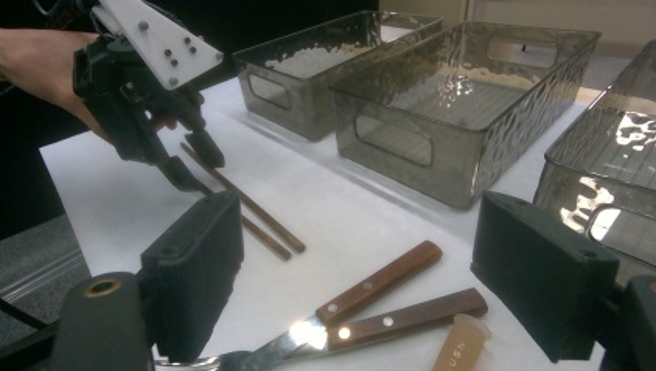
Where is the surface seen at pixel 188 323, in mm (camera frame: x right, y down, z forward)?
(-27, 27, 66)

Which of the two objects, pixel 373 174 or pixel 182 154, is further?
pixel 182 154

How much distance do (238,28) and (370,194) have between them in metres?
1.172

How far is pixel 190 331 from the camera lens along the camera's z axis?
6.7 centimetres

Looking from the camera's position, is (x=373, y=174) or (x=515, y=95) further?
(x=515, y=95)

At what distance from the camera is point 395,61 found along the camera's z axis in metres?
0.376

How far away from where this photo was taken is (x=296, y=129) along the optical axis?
0.403 m

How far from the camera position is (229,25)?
1.230m

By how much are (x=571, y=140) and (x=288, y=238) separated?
21.6 centimetres

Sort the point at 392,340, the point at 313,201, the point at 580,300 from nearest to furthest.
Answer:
the point at 580,300 < the point at 392,340 < the point at 313,201

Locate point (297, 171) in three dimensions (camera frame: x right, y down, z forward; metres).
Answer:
(-0.031, -0.014, 0.350)

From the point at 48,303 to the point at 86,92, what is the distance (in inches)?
46.95

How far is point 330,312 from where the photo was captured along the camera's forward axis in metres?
0.207

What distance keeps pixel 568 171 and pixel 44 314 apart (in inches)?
54.95

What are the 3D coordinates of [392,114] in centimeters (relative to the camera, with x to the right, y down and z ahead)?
(5.2, -5.8, 27.2)

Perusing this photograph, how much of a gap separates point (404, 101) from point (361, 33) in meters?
0.226

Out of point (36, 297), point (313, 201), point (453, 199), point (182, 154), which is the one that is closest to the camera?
point (453, 199)

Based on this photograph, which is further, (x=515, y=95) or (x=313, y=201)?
(x=515, y=95)

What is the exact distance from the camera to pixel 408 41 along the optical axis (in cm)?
43.1

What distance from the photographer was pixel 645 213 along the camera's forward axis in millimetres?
172

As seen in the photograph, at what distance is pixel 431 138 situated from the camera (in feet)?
0.842

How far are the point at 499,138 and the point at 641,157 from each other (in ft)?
0.523

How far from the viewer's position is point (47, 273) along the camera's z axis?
3.821ft
